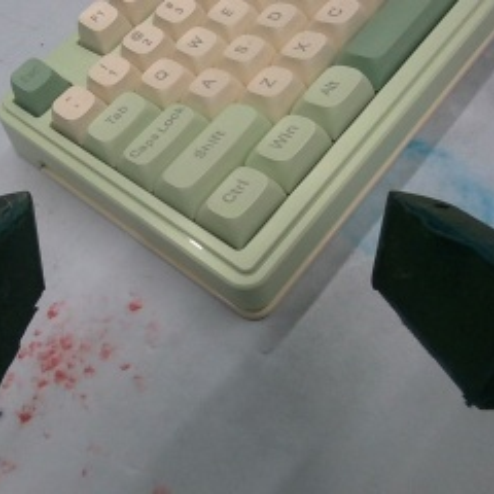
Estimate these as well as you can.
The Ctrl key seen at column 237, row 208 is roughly 2 centimeters across.
